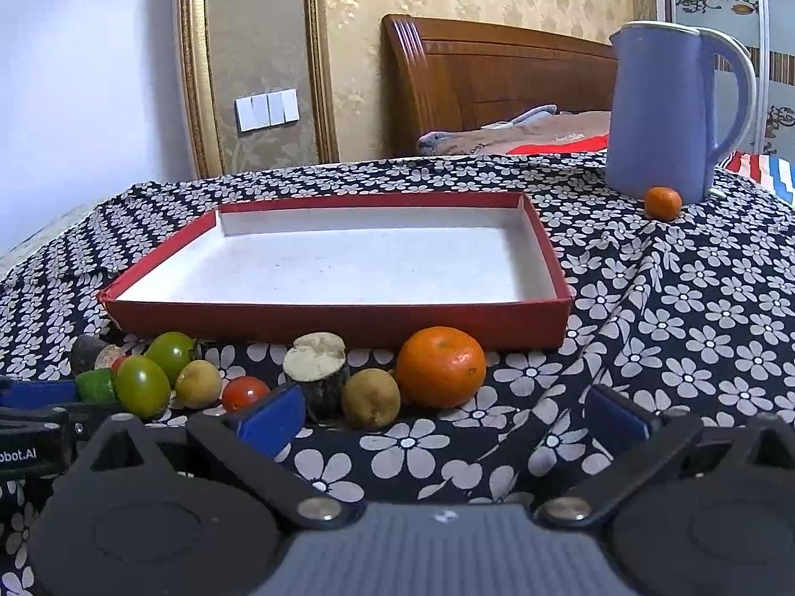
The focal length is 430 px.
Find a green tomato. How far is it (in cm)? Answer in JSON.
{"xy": [141, 384], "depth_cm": 18.3}
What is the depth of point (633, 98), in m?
0.47
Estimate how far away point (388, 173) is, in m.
0.59
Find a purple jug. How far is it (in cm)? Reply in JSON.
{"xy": [664, 141], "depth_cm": 45.5}
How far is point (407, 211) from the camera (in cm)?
39.8
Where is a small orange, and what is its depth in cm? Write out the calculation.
Location: (439, 363)
Opposite edges: (396, 359), (485, 374)
Span in the image = √((485 - 396)² + (374 - 359)²) = 90 px
Actual span ≈ 4.4 cm
Distance from the camera = focal length · actual span / span in the image = 430 · 4.4 / 90 = 21.0 cm
